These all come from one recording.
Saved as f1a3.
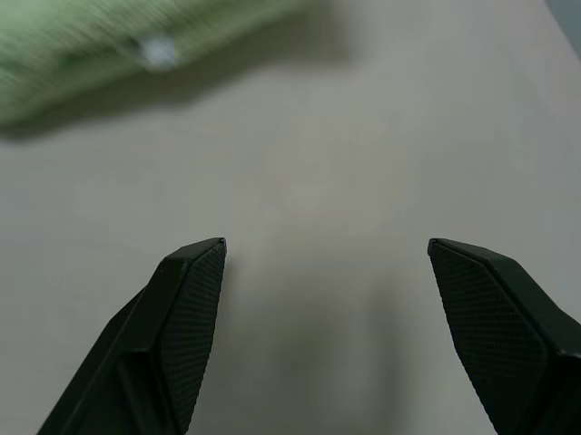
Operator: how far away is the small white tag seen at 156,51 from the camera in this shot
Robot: 11.6 cm from the camera.
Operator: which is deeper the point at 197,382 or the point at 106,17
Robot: The point at 106,17 is the more distant one.
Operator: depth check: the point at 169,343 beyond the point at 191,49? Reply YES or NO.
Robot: NO
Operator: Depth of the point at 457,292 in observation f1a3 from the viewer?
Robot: Depth: 8.7 cm.
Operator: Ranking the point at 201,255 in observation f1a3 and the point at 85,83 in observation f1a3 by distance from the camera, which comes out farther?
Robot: The point at 85,83 in observation f1a3 is deeper.
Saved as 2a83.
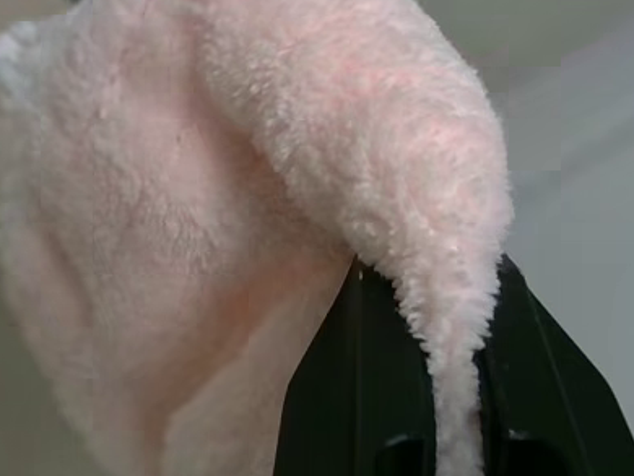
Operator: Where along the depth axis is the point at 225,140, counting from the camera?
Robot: Roughly 10.2 cm.
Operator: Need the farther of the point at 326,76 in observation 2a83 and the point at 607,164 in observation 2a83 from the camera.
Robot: The point at 607,164 in observation 2a83, by depth.
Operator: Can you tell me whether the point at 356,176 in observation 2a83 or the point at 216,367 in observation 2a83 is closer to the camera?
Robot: I'd say the point at 356,176 in observation 2a83.
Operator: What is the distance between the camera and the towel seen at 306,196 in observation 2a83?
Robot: The towel seen at 306,196 in observation 2a83 sits about 8.7 cm away.
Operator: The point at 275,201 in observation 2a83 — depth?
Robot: Its depth is about 9.9 cm.
